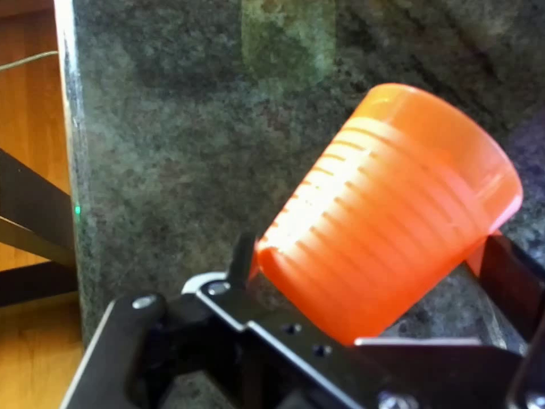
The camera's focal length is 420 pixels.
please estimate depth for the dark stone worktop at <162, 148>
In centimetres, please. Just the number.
22.1
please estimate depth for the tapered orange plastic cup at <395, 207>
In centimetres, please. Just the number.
13.4
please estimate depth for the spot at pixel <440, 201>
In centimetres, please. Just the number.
13.2
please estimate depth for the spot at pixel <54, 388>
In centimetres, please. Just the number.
105.3
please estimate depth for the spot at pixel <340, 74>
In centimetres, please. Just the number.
23.2
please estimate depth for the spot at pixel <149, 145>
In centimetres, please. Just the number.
22.2
